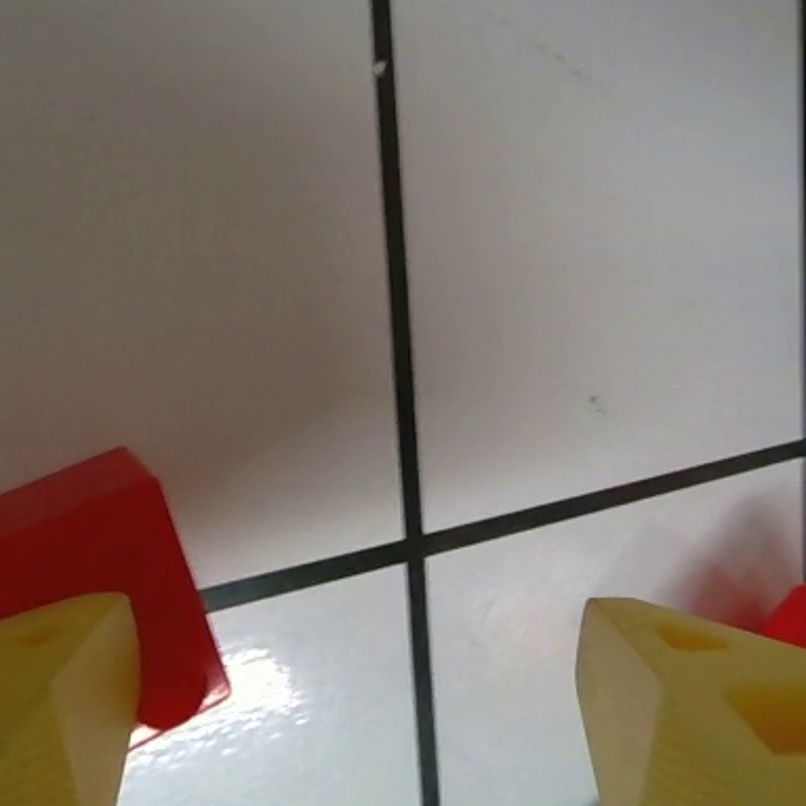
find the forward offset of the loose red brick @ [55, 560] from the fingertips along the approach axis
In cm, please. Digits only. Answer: 0.5
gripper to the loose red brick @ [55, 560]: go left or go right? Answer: left
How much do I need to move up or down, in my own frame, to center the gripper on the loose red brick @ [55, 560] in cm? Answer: up 0.6
